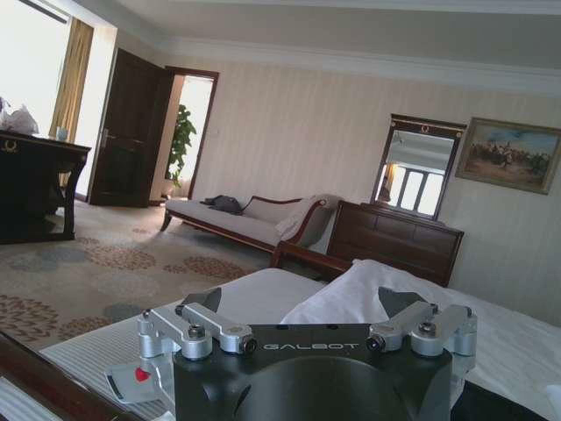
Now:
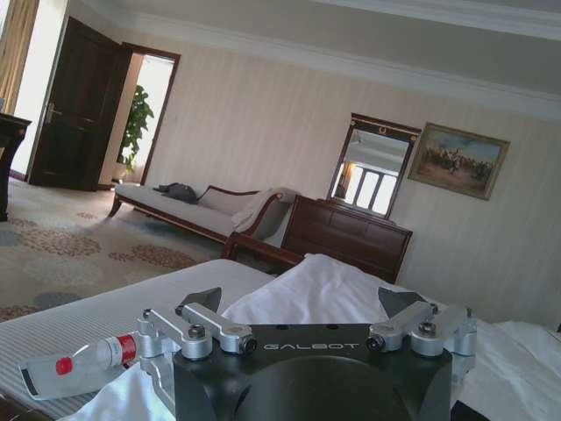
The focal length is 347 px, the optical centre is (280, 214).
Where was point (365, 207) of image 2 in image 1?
[411, 209]
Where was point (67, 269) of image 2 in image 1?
[128, 283]
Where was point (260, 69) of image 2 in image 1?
[296, 79]
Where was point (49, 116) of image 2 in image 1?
[104, 141]
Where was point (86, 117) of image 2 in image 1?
[136, 139]
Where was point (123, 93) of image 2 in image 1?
[167, 113]
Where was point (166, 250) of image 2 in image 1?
[215, 261]
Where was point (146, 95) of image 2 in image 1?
[189, 113]
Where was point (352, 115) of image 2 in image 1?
[392, 116]
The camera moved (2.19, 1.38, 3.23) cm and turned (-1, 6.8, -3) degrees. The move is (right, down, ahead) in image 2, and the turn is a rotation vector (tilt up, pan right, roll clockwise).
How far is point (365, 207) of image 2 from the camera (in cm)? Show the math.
Match in image 1: (411, 209)
Lens distortion: small
Corrected for the turn = (411, 209) rotated by (1, -6.8, 3) degrees = (366, 209)
Parallax in y = 209 - 207 = 2 px, too small to triangulate
Depth by eye ≈ 362.6 cm
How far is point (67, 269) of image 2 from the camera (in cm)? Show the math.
Match in image 1: (128, 283)
Lens distortion: small
Corrected for the turn = (128, 283) rotated by (1, -6.8, 3) degrees = (73, 271)
Parallax in x = 73 - 67 = 6 px, too small to triangulate
Depth by eye ≈ 216.0 cm
